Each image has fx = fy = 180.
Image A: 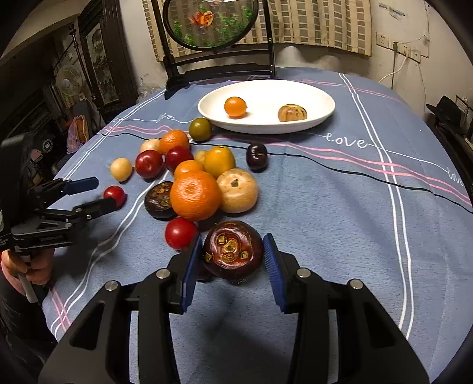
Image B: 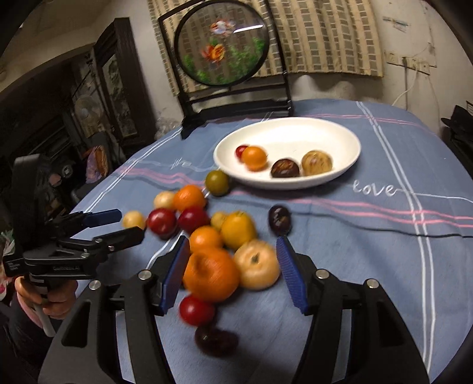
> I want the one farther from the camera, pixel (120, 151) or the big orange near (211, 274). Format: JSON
{"estimate": "pixel (120, 151)"}
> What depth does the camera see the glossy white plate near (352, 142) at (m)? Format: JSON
{"estimate_m": 0.250}
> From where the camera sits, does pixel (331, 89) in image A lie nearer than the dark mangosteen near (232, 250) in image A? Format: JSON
{"estimate": false}
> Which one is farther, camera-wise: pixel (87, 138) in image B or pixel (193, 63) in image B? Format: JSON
{"estimate": "pixel (87, 138) in image B"}
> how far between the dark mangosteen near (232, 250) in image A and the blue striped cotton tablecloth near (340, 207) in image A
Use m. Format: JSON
{"estimate_m": 0.119}
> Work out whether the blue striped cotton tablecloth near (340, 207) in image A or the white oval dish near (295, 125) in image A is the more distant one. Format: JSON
{"estimate": "white oval dish"}
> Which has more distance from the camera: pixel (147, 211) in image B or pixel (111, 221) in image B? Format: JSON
{"estimate": "pixel (147, 211) in image B"}
